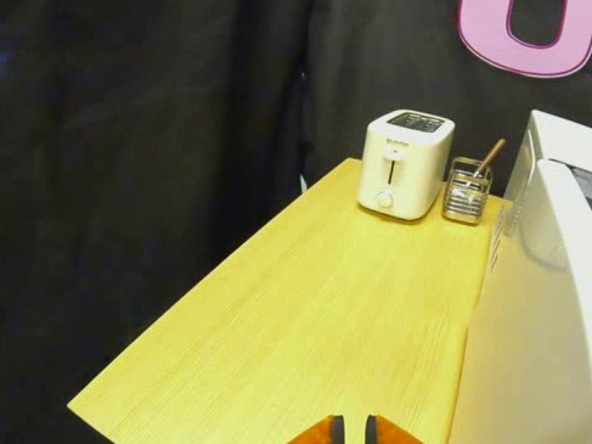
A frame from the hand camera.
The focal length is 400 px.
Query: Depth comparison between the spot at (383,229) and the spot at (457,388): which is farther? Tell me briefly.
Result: The more distant is the spot at (383,229).
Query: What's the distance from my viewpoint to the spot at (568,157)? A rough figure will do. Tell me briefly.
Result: 0.30 m or so.
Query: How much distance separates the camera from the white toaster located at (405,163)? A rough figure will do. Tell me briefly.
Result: I'd say 0.61 m.
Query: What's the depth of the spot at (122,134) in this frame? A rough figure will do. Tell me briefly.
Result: It's 0.49 m away.
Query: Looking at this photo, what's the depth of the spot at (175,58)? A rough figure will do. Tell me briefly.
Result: 0.52 m or so.
